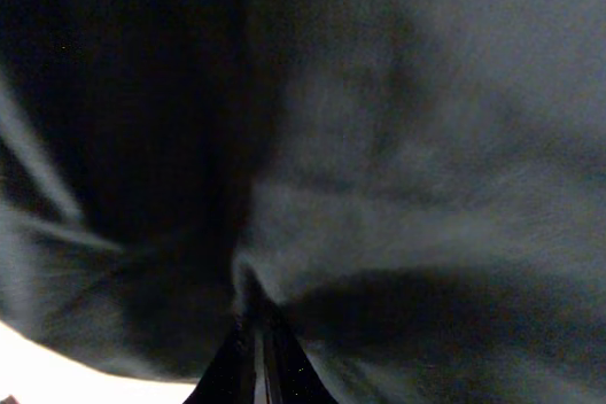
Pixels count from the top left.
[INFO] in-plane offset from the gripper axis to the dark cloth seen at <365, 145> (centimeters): right: 2.2 and up: 4.7
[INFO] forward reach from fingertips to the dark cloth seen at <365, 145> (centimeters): 0.8
